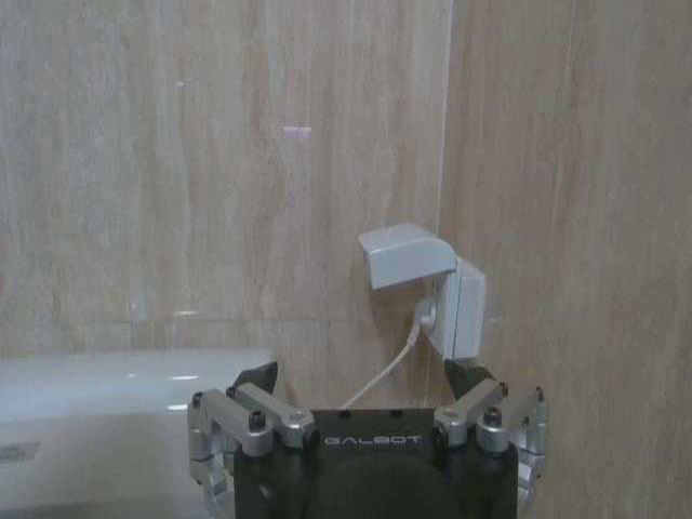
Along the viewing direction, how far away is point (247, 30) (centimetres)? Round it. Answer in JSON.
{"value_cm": 48}
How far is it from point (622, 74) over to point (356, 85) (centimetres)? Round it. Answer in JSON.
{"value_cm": 32}
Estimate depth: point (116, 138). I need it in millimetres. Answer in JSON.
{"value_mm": 476}
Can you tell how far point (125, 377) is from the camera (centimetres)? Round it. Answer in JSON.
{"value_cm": 38}
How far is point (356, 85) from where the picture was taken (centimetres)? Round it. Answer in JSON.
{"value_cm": 51}
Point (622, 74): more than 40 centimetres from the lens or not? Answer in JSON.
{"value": false}
